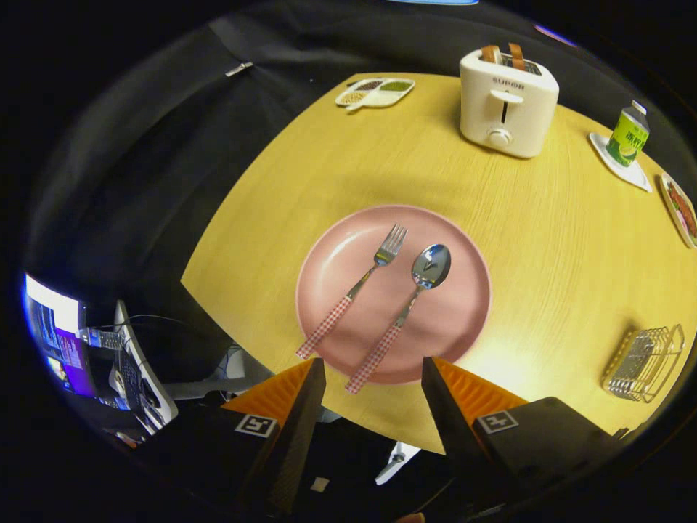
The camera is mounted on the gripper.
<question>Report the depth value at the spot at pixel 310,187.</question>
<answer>From where the picture was taken, the spot at pixel 310,187 is about 36.3 cm away.</answer>
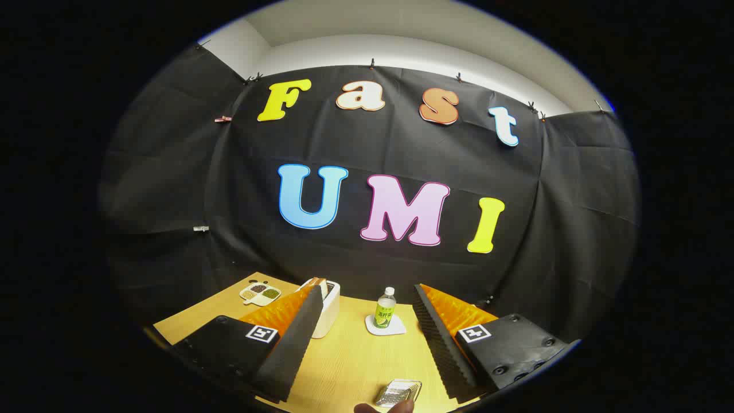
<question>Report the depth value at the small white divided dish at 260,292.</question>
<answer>From where the picture was taken, the small white divided dish at 260,292 is about 66.1 cm away.</answer>
